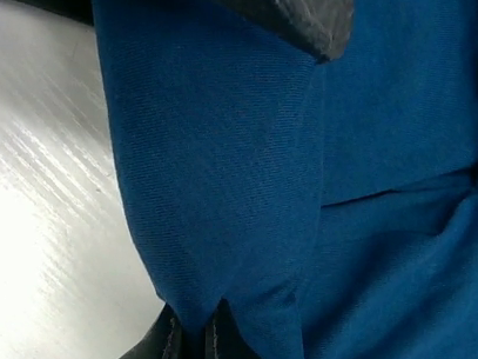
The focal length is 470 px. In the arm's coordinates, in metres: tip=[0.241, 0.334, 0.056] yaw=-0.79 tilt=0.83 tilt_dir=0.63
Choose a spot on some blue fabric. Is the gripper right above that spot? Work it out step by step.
Blue fabric: pixel (381, 205)
Going straight down, the gripper lands at: (190, 297)
Error right in the picture ~ 0.071 m
Error up in the picture ~ 0.034 m
Picture right, in the arm's axes = (cos(yaw), sin(yaw)) = (cos(-0.79), sin(-0.79)) = (0.704, -0.710)
Picture up, in the arm's axes = (-sin(yaw), cos(yaw)) = (0.710, 0.704)
Move = error right * picture right + error up * picture up = 0.071 * (0.704, -0.710) + 0.034 * (0.710, 0.704) = (0.074, -0.026) m
New position = tip + move = (0.241, 0.334) + (0.074, -0.026) = (0.315, 0.308) m
Length of the move = sqrt(0.074**2 + (-0.026)**2) = 0.078 m
Lined up (within 0.02 m)? 0.078 >= 0.02, so no
